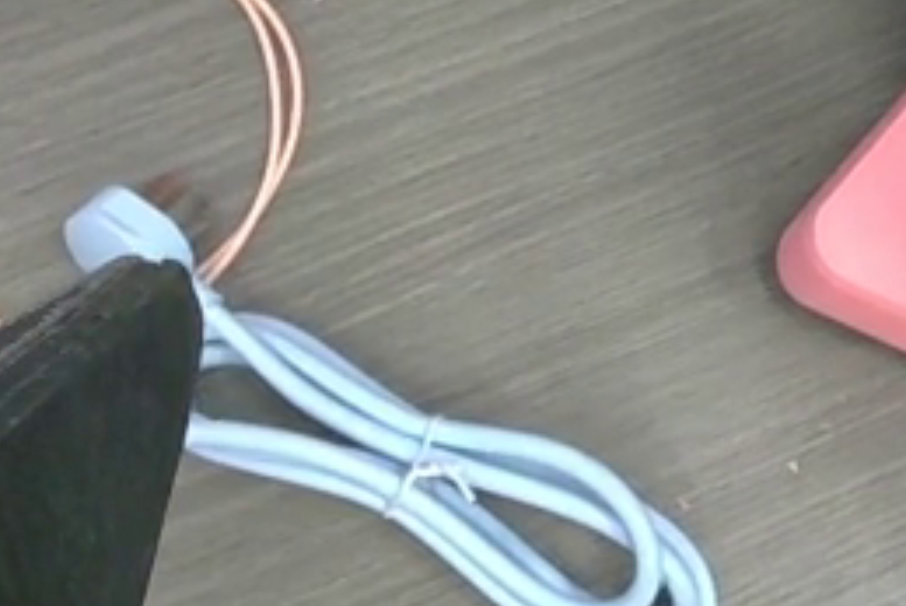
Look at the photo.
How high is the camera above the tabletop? Around 41.6 cm.
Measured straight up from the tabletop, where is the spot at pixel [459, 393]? Around 0.0 cm.
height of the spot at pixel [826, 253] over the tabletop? Around 4.7 cm.
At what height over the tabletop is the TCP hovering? Around 26.8 cm.
